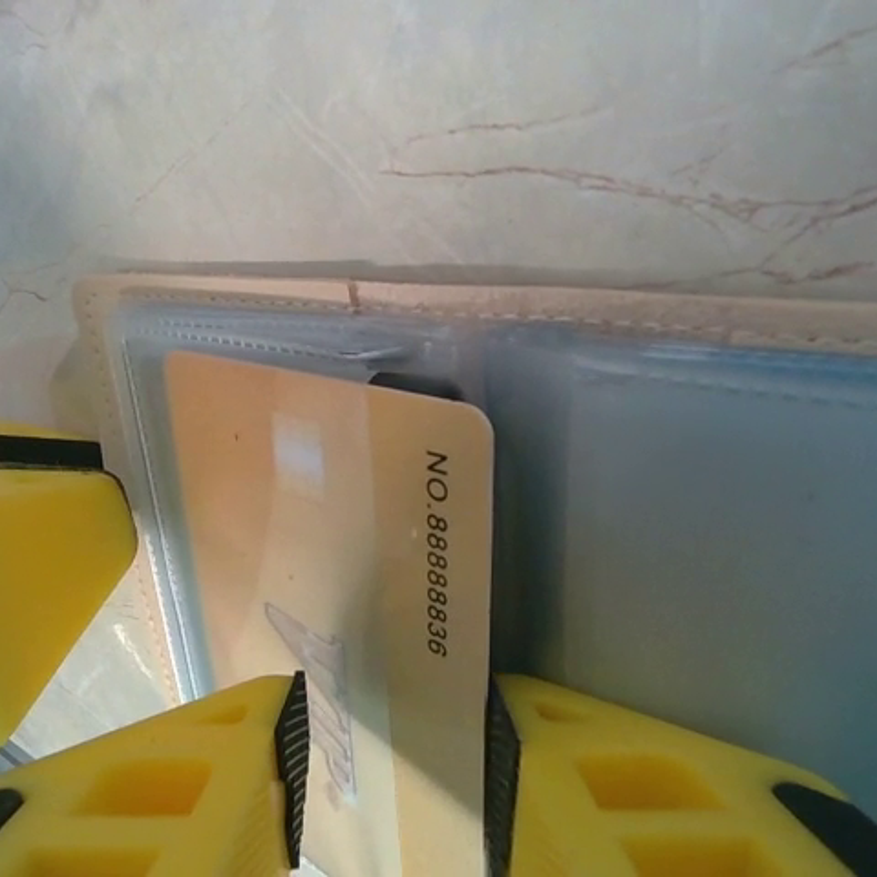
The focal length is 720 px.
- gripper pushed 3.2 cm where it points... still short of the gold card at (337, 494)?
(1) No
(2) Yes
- (1) No
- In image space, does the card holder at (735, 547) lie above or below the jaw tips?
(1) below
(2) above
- (2) above
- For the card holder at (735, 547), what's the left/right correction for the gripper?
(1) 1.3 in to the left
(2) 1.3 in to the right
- (2) 1.3 in to the right
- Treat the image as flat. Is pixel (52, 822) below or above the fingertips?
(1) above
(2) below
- (2) below
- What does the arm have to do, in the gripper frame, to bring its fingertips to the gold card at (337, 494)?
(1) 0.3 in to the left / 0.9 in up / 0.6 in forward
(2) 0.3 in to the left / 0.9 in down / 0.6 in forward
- (1) 0.3 in to the left / 0.9 in up / 0.6 in forward
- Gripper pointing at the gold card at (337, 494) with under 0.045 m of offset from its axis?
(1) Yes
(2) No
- (1) Yes
